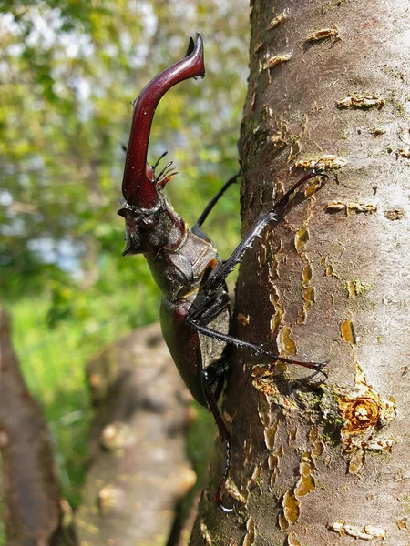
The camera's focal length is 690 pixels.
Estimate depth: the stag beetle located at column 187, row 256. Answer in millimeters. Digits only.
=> 132
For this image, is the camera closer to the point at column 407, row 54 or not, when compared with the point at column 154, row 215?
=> yes
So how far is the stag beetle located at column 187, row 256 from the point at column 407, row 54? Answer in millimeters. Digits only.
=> 55
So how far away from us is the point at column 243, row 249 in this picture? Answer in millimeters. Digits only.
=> 110
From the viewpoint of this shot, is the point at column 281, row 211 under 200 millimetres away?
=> yes
